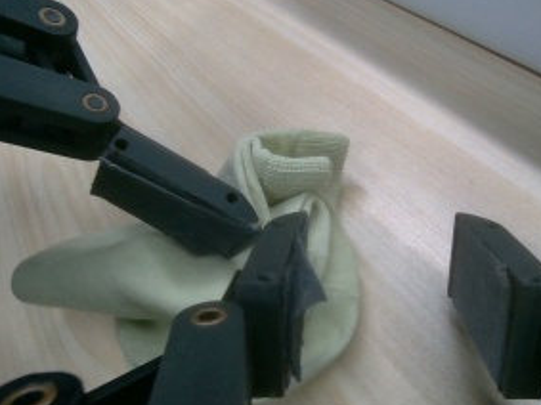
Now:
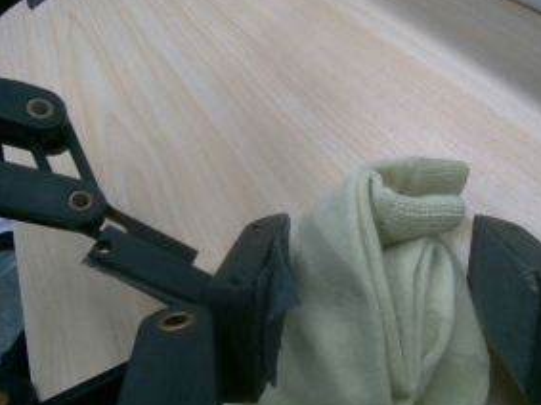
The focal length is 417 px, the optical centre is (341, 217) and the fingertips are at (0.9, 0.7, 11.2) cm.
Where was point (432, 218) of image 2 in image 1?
[303, 174]
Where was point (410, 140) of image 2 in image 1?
[307, 123]
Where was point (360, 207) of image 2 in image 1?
[245, 168]
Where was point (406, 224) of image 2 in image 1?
[281, 179]
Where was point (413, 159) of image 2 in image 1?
[297, 130]
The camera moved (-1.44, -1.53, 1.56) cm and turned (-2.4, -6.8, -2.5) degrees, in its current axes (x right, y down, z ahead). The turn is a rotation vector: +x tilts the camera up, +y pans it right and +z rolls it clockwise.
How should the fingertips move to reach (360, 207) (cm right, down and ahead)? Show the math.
Same point in image 1: (245, 168)
Lens distortion: small
Without the rotation = (245, 168) rotated by (2.4, 6.8, 2.5) degrees = (298, 148)
Disparity in x = 298 - 360 = -62 px
Pixels from centre = 298 - 341 = -43 px
Depth = (focal length * move right - pixels from centre * move ahead) / disparity = (417 * (-1.44) - (-43) * 1.56) / (-62) = (-600.48 - (-67.08)) / (-62) = -533.4 / (-62) = 8.6 cm
Right of the camera = (x - centre x) * depth / focal length = (360 - 341) * 8.6 / 417 = 0.4 cm
Down from the camera = (y - centre y) * depth / focal length = (207 - 217) * 8.6 / 417 = -0.2 cm
From the fingertips = (right, down, depth) - fingertips = (0.4, -0.2, 8.6) - (0.9, 0.7, 11.2) = (-0.5, -0.9, -2.6) cm
Between the fingers? maybe
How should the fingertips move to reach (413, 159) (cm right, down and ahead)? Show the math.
Same point in image 1: (297, 130)
Lens distortion: small
Without the rotation = (297, 130) rotated by (2.4, 6.8, 2.5) degrees = (351, 111)
Disparity in x = 351 - 413 = -62 px
Pixels from centre = 351 - 341 = 10 px
Depth = (focal length * move right - pixels from centre * move ahead) / disparity = (417 * (-1.44) - 10 * 1.56) / (-62) = (-600.48 - 15.6) / (-62) = -616.08 / (-62) = 9.9 cm
Right of the camera = (x - centre x) * depth / focal length = (413 - 341) * 9.9 / 417 = 1.7 cm
Down from the camera = (y - centre y) * depth / focal length = (159 - 217) * 9.9 / 417 = -1.4 cm
From the fingertips = (right, down, depth) - fingertips = (1.7, -1.4, 9.9) - (0.9, 0.7, 11.2) = (0.8, -2.1, -1.3) cm
Between the fingers? no
